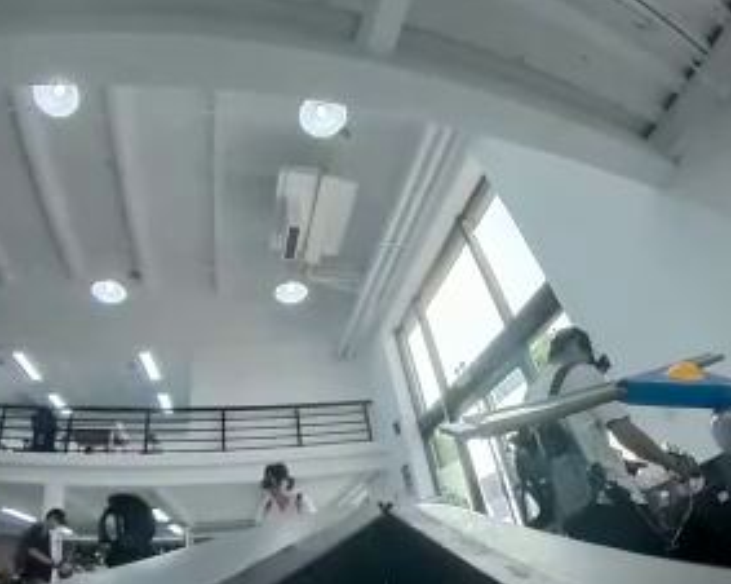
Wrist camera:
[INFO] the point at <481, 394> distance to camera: 458.2 cm
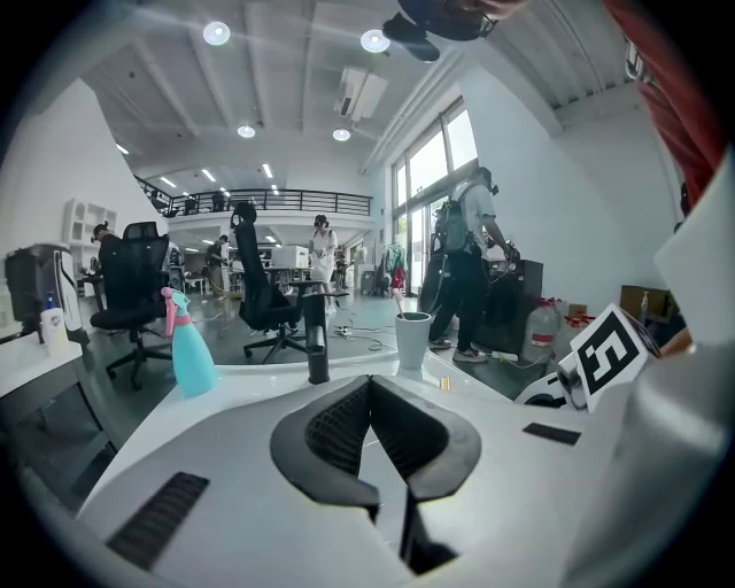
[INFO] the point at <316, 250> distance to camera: 276.1 cm
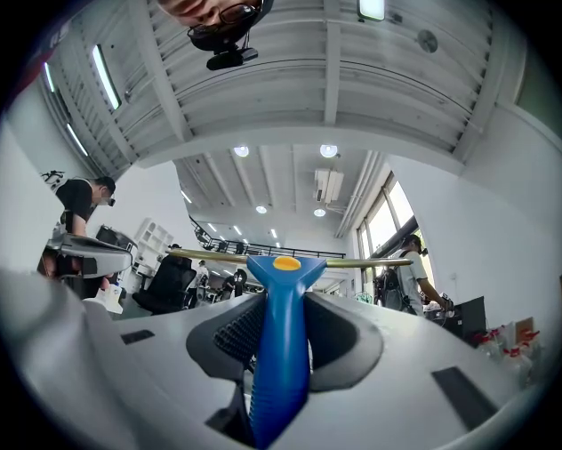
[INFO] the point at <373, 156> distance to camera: 338.7 cm
